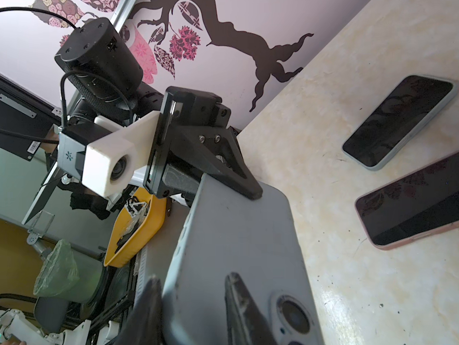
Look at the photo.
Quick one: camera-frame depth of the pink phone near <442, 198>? 11.1 in
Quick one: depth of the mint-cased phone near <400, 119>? 14.3 in
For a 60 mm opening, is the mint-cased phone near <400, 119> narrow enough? no
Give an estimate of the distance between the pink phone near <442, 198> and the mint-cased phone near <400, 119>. 5.0 in
